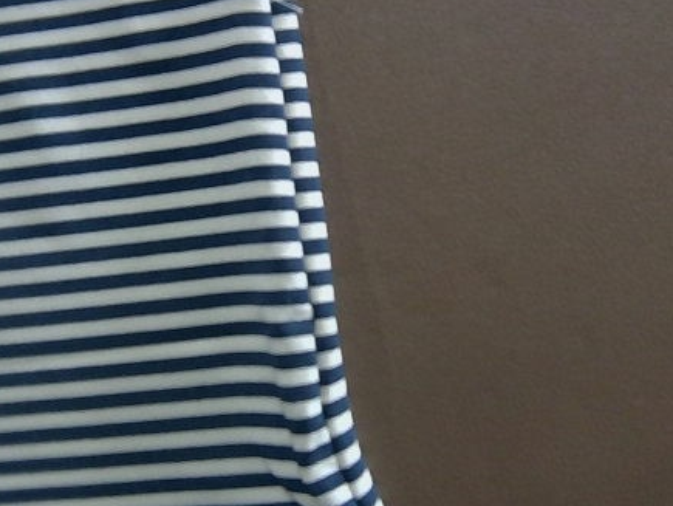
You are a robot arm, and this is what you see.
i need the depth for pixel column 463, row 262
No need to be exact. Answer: 0.15 meters
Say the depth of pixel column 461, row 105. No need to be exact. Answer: 0.15 meters
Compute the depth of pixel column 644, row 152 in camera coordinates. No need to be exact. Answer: 0.15 meters
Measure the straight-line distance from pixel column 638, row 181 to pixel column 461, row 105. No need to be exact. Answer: 0.04 meters
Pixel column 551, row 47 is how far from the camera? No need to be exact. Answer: 0.15 meters
